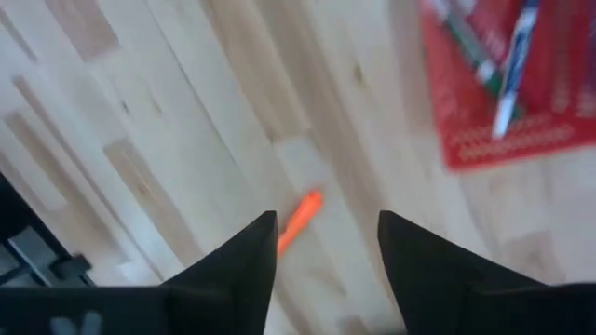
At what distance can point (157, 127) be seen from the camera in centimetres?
30.9

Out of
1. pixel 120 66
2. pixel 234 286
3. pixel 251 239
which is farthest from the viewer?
pixel 120 66

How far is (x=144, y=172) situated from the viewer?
33.2 centimetres

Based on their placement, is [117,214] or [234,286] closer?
[234,286]

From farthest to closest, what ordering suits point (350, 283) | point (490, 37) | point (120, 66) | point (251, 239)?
point (350, 283), point (120, 66), point (490, 37), point (251, 239)

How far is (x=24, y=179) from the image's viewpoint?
35.6cm

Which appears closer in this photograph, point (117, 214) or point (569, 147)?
point (569, 147)

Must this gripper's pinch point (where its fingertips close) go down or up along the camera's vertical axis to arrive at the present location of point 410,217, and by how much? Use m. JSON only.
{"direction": "down", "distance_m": 0.031}

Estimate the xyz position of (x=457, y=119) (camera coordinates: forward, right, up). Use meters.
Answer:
(0.262, 0.138, 0.043)

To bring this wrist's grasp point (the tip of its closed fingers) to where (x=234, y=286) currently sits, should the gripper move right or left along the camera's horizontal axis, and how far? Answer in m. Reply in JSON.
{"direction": "left", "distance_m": 0.023}

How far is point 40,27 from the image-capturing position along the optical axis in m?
0.285

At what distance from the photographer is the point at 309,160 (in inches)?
11.87

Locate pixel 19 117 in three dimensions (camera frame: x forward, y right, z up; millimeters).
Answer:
(325, -304, 56)

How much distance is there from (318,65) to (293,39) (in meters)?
0.031

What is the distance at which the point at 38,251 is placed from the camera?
0.388 m

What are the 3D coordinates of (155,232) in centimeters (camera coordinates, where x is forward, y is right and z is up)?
(36.0, -17.3, -7.5)

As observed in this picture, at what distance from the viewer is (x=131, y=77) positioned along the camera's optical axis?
0.960ft

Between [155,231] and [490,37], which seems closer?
[490,37]

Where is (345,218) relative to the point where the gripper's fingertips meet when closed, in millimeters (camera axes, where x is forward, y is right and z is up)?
(211, 39, -33)

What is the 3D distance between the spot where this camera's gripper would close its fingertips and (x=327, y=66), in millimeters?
192

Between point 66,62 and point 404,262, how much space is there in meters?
0.359

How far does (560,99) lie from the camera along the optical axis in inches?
9.22

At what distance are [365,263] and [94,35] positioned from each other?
35.9 cm

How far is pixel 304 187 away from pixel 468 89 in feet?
0.568

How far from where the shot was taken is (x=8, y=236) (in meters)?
0.376

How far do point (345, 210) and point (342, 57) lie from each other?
0.152 m

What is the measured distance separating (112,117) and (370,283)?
334 mm
